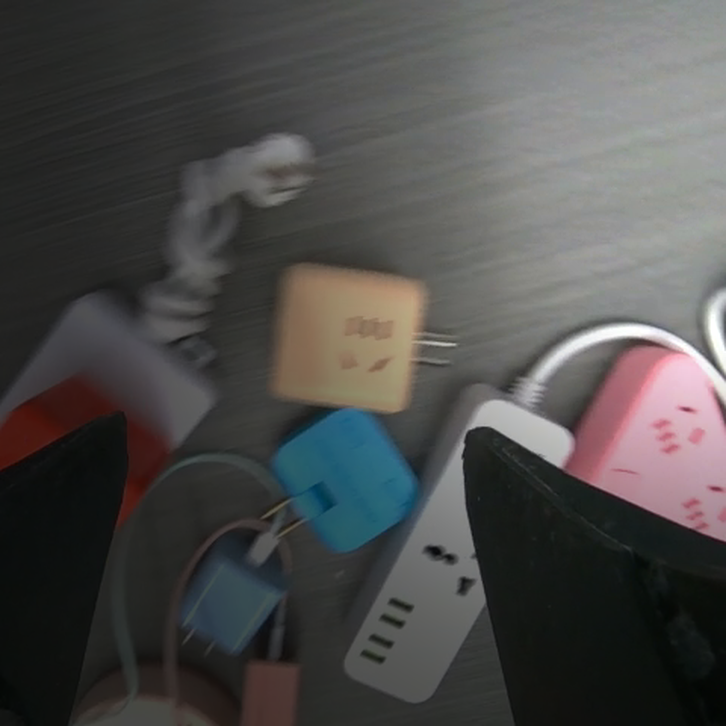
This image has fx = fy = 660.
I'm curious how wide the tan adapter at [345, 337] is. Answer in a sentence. I'd say 61 mm.
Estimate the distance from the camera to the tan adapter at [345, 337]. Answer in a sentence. It's 270 mm away.
